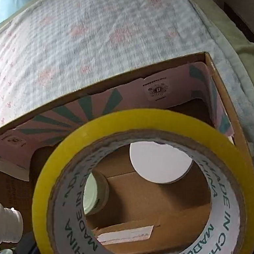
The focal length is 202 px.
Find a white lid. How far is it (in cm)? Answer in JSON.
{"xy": [161, 161], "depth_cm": 20.5}
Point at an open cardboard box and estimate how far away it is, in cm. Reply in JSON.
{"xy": [236, 127], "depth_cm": 15.4}
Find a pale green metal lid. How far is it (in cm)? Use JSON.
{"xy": [96, 190], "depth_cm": 23.5}
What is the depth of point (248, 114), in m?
0.234
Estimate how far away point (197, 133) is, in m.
0.069
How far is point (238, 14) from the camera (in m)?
0.448
